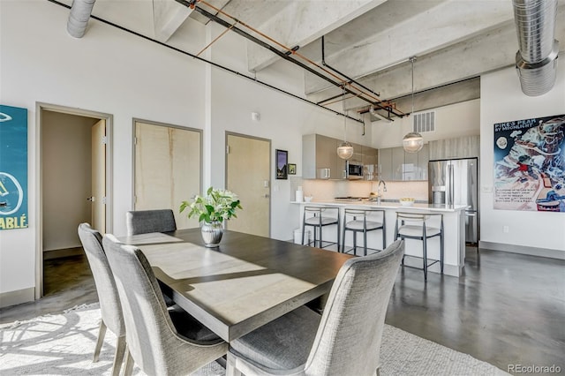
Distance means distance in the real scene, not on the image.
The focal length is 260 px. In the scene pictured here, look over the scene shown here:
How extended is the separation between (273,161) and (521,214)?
15.1ft

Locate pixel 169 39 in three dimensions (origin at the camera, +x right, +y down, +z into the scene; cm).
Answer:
(-163, -213, 379)

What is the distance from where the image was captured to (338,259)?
1655 mm

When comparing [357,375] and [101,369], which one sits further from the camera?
[101,369]

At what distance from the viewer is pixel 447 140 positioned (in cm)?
611

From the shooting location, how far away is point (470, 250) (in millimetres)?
5145

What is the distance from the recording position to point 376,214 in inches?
174

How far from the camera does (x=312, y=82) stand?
5688 millimetres

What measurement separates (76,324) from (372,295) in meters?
2.70

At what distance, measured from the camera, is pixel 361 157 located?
722 cm

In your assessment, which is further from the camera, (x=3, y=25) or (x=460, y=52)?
(x=460, y=52)

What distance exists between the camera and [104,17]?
3256mm

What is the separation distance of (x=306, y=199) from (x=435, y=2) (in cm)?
374

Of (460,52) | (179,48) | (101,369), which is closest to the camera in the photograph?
(101,369)

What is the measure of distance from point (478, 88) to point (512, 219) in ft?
9.82

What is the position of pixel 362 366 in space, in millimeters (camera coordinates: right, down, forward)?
(315, 705, 1043)

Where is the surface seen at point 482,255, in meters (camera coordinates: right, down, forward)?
(3.55, 1.20, 4.70)

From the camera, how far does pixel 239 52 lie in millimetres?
4641

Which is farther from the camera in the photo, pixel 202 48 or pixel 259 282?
pixel 202 48

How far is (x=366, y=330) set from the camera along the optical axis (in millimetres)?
977

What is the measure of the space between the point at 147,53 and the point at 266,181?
9.01 feet

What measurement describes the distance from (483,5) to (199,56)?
3.87 m

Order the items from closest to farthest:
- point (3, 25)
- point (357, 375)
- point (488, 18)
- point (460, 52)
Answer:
1. point (357, 375)
2. point (3, 25)
3. point (488, 18)
4. point (460, 52)
